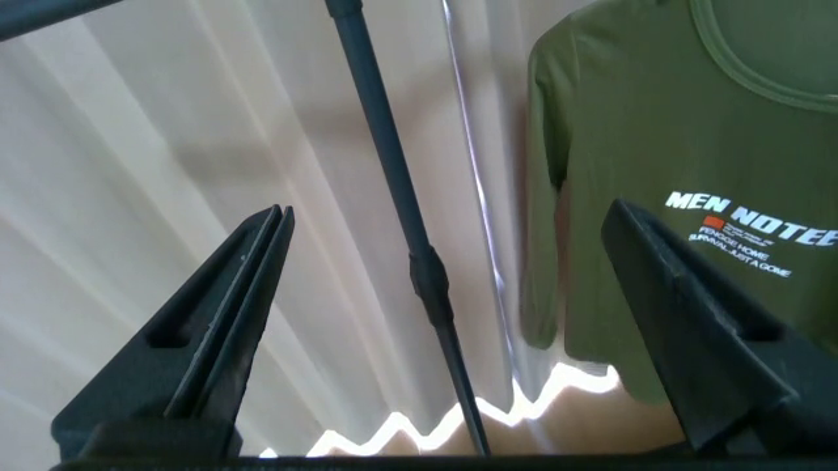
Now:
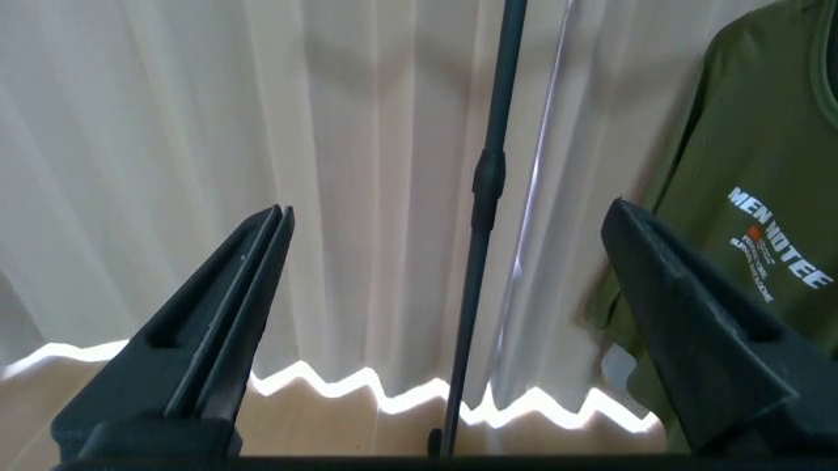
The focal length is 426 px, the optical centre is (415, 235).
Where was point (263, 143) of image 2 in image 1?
[187, 265]
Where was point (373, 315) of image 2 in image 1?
[376, 369]
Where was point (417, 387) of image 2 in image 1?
[448, 413]
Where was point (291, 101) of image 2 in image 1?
[194, 217]
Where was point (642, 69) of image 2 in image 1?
hidden
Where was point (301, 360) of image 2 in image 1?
[328, 430]
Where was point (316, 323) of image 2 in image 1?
[323, 395]
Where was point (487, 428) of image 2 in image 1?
[529, 423]
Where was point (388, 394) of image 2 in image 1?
[422, 432]
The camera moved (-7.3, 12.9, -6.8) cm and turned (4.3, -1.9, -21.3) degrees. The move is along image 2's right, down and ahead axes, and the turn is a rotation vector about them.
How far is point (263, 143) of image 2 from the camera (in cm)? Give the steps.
In image 1: (187, 265)
Lens distortion: small
Without the rotation = (187, 265) rotated by (-4.3, 1.9, 21.3) degrees = (203, 215)
Parallax in y = 215 − 143 = 72 px
Pixels from centre = 215 − 235 = -20 px
Depth = (focal length × move down − pixels from centre × move ahead) ÷ parallax = (426 × 12.9 − (-20) × (-6.8)) ÷ 72 = (5495.4 − 136) ÷ 72 = 5359.4 ÷ 72 = 74.4 cm
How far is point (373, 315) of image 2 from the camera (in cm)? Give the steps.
In image 1: (376, 369)
Lens distortion: small
Without the rotation = (376, 369) rotated by (-4.3, 1.9, 21.3) degrees = (336, 382)
Parallax in y = 382 − 315 = 67 px
Pixels from centre = 382 − 235 = 147 px
Depth = (focal length × move down − pixels from centre × move ahead) ÷ parallax = (426 × 12.9 − 147 × (-6.8)) ÷ 67 = (5495.4 − (-999.6)) ÷ 67 = 6495 ÷ 67 = 96.9 cm
